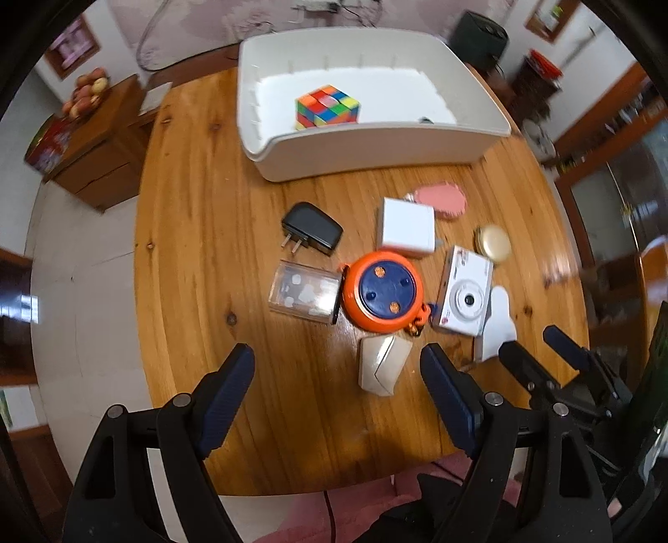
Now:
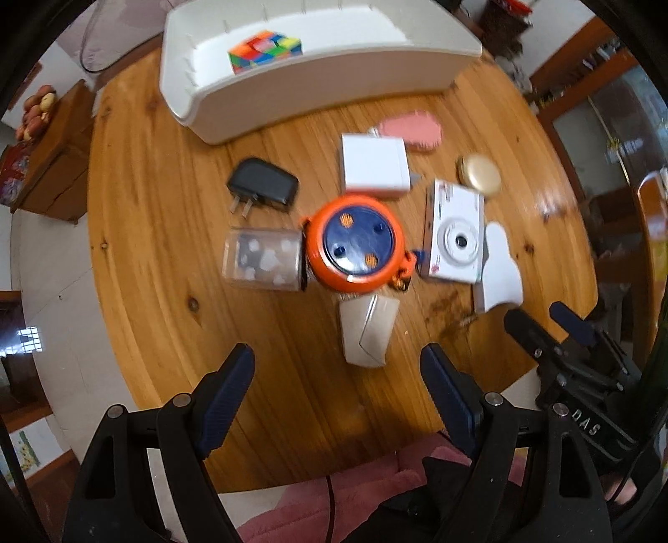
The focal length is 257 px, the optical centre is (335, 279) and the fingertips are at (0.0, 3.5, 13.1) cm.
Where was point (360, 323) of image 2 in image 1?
[377, 357]
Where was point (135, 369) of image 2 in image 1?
[159, 366]
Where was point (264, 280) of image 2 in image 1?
[301, 310]
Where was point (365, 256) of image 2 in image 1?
[391, 303]
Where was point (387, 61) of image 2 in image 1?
[430, 136]
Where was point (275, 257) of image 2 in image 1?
[313, 292]
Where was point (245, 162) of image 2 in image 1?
[299, 205]
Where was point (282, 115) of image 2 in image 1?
[335, 169]
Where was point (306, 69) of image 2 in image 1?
[363, 135]
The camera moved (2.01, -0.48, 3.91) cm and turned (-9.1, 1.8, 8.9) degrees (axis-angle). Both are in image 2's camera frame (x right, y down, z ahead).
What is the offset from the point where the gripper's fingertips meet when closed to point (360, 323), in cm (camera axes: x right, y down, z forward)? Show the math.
In image 1: (377, 357)
Lens distortion: too large to triangulate
Depth by eye ≈ 19.2 cm
Right of the camera = (x − centre x) × depth / focal length = (360 − 335) × 19.2 / 257 = 1.9 cm
Down from the camera = (y − centre y) × depth / focal length = (323 − 279) × 19.2 / 257 = 3.3 cm
Offset = (right, down, depth) − fingertips = (1.9, 3.3, 19.2) − (0.0, 3.5, 13.1) = (1.9, -0.2, 6.1) cm
Would the fingertips close on that exact spot? no
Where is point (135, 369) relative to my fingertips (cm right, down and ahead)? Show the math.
In image 1: (159, 366)
Lens distortion: too large to triangulate
Depth by eye ≈ 19.8 cm
Right of the camera ≈ -21.1 cm
Down from the camera ≈ 9.5 cm
Offset = (right, down, depth) − fingertips = (-21.1, 9.5, 19.8) − (0.0, 3.5, 13.1) = (-21.1, 6.0, 6.7) cm
Would the fingertips close on that exact spot? no
